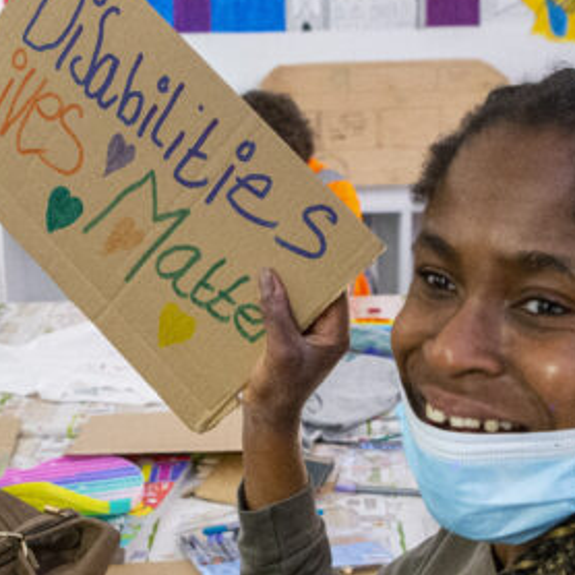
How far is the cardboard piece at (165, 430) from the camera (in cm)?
163.8
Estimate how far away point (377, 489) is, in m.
1.50
